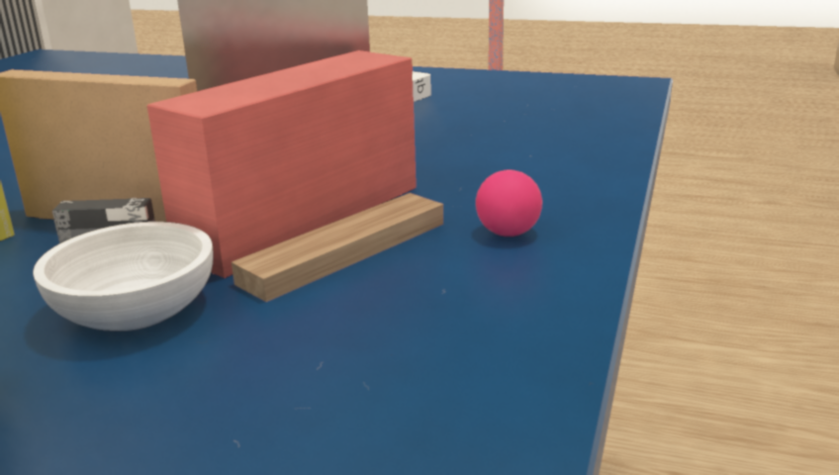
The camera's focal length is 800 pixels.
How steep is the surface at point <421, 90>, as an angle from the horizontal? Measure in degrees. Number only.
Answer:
90
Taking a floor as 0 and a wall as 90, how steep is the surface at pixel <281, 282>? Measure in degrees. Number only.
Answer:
90
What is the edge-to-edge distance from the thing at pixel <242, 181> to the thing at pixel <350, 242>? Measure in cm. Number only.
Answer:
1.0
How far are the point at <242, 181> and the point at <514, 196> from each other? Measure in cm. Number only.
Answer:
15.5
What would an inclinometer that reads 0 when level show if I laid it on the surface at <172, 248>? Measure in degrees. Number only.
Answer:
68
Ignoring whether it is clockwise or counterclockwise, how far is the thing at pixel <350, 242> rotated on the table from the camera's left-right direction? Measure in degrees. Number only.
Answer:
46
